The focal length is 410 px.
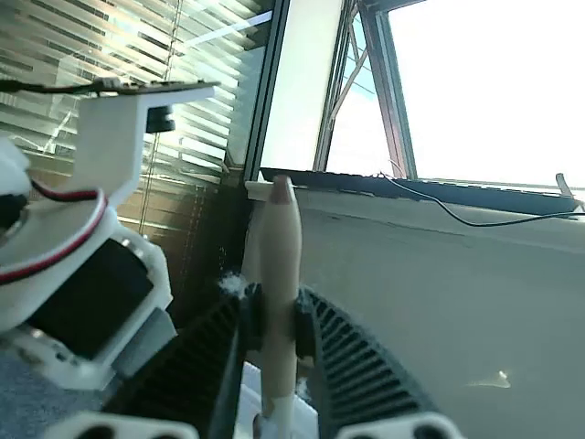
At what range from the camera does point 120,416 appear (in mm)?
75

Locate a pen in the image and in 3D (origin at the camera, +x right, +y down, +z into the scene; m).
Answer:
(279,230), at (-0.007, 0.003, 0.114)

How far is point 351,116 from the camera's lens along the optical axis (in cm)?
93.4

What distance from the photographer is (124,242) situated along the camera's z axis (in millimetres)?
133

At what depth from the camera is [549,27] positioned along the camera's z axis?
69.5 centimetres

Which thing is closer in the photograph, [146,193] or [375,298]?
[375,298]

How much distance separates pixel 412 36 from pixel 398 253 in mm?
593

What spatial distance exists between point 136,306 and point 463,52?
87.0 cm

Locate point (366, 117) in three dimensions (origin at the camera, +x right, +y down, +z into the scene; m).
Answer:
(0.148, -0.241, 0.969)

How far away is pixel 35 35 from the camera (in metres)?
0.55

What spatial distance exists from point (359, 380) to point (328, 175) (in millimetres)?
496

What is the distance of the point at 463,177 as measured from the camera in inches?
36.95

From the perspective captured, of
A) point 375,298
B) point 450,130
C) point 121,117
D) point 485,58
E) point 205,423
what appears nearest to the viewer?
point 205,423

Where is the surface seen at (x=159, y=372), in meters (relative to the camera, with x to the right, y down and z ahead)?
(-0.031, 0.033, 0.089)

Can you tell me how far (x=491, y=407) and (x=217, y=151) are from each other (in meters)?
0.57

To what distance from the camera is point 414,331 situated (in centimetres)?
50.2

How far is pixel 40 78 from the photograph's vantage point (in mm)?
562

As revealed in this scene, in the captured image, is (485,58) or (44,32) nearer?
(44,32)
